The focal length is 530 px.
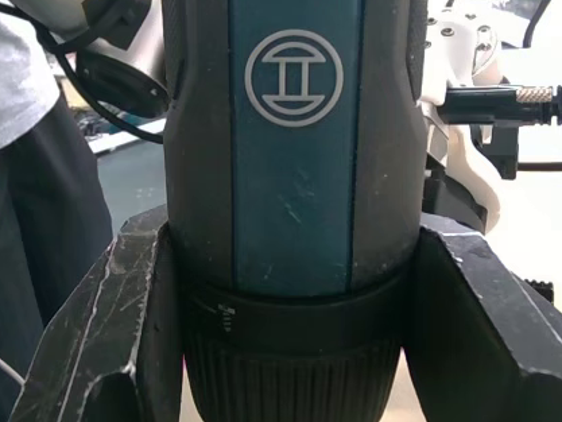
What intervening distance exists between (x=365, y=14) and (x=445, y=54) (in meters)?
0.162

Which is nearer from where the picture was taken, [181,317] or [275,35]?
[275,35]

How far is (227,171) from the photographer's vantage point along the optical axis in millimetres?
67

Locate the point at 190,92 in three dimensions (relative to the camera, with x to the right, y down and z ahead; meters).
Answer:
(-0.012, -0.015, 0.066)

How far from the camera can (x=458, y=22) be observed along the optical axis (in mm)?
213

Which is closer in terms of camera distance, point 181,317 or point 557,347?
point 557,347

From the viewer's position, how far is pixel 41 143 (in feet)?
2.018

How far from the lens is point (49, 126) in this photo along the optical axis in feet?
2.065

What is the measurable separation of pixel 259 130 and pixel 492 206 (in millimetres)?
145

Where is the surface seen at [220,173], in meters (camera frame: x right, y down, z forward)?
(-0.008, -0.005, 0.068)

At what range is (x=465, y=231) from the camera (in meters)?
0.079

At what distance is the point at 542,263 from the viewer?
291 millimetres

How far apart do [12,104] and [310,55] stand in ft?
1.928

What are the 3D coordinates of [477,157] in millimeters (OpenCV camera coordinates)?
(64, -18, 175)

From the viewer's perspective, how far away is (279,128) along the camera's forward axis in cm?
6.4

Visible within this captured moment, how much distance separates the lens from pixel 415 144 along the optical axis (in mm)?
70

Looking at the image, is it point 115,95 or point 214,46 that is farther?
point 115,95

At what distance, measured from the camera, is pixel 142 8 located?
0.277 meters

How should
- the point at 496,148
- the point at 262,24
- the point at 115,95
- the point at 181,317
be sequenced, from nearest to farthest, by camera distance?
the point at 262,24 → the point at 181,317 → the point at 496,148 → the point at 115,95

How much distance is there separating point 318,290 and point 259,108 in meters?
0.026

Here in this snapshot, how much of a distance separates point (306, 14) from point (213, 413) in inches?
2.57

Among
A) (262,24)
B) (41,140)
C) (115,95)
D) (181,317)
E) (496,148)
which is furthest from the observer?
(41,140)

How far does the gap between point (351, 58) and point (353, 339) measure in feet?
0.129
